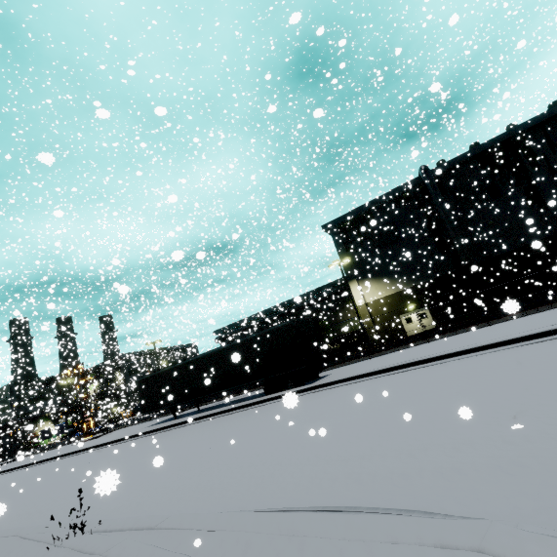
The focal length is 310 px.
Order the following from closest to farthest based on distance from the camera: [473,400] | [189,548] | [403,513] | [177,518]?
[403,513]
[189,548]
[177,518]
[473,400]

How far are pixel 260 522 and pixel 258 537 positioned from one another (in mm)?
239

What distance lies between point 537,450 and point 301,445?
459 centimetres

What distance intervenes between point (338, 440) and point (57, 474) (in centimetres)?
1667

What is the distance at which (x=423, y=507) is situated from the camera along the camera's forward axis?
3.21m

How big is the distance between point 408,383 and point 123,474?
9.74 m

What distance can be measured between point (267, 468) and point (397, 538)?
14.0ft

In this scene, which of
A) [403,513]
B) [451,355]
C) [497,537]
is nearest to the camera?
[497,537]

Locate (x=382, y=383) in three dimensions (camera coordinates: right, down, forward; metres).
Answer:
(3.88, 3.91, 11.39)

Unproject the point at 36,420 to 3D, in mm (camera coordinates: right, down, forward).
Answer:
(-54738, 32406, 72930)

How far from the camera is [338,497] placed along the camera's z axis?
4063 millimetres

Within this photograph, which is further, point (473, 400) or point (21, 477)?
point (21, 477)

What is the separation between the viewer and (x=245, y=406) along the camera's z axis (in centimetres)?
1756

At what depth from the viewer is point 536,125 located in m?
28.2

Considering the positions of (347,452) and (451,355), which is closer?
(347,452)

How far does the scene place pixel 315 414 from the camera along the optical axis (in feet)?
32.5

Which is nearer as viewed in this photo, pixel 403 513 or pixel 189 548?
pixel 403 513

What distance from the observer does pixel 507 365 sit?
8.02m

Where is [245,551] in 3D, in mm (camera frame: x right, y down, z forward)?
(-315, 2652, 3035)

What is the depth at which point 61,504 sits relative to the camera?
8971 mm

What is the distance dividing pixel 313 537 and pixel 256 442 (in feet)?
20.9

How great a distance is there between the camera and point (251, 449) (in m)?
8.14

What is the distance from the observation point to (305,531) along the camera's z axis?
2.95 m
